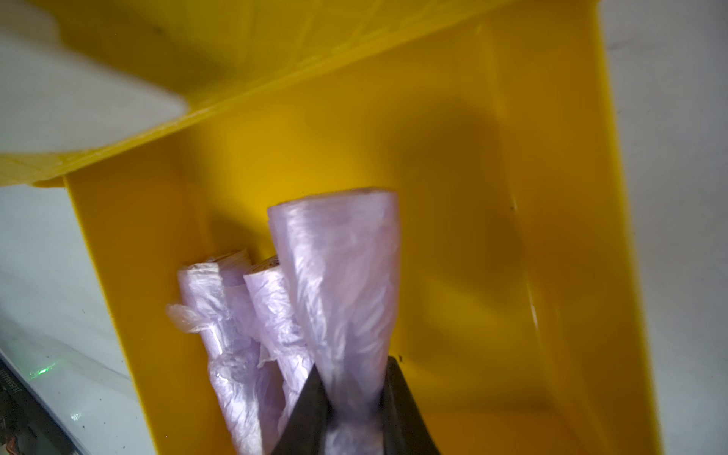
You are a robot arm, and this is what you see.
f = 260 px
- How distant is the spot at x=208, y=298 from the spot at x=649, y=269?
[1] 11.3 centimetres
[2] 19.7 centimetres
[3] 3.7 centimetres
[4] 6.4 centimetres
- 2
- How far do you reckon the open yellow drawer seen at x=511, y=197 is from the spot at x=310, y=400?
[1] 7.9 centimetres
[2] 11.0 centimetres
[3] 15.5 centimetres
[4] 21.9 centimetres
- 2
- How far into the scene is the open yellow drawer seen at x=511, y=197, counting from the camera?
[1] 7.6 centimetres
[2] 11.5 centimetres
[3] 5.1 centimetres
[4] 17.3 centimetres
- 2
